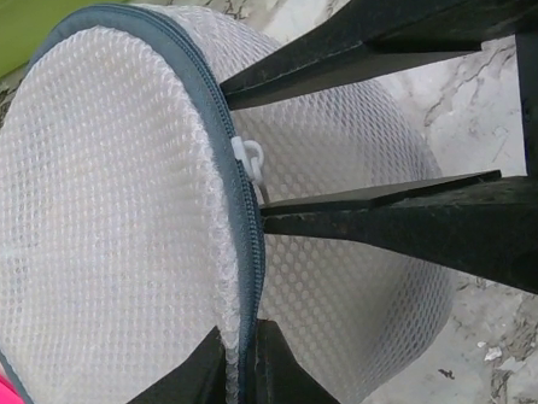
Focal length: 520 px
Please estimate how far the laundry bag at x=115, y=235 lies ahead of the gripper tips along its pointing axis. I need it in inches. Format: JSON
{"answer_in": 1.2}
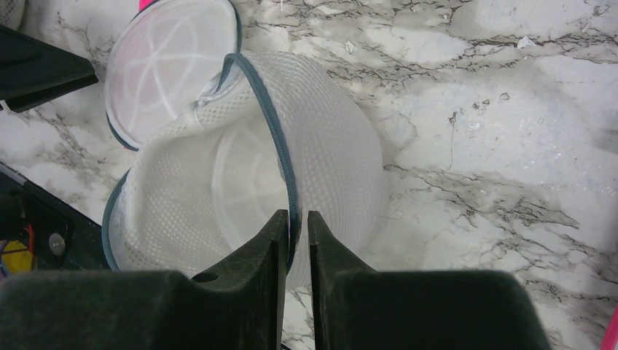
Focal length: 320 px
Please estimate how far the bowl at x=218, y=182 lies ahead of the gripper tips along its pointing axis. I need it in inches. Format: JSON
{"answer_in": 3.4}
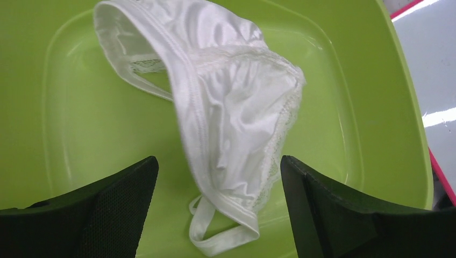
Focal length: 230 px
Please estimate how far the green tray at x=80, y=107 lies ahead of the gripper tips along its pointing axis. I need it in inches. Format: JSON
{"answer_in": 2.8}
